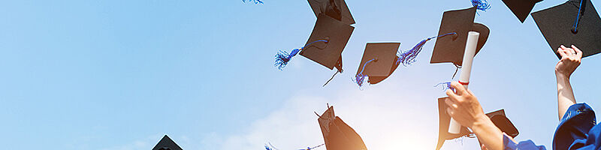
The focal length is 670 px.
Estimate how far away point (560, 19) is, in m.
2.88
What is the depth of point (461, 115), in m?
2.10
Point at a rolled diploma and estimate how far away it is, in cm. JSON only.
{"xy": [466, 71], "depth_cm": 211.9}
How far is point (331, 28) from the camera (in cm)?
304.0
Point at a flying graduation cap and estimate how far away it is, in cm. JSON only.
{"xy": [459, 37], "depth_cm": 290.7}
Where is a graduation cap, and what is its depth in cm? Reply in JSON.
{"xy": [322, 44], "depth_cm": 305.6}
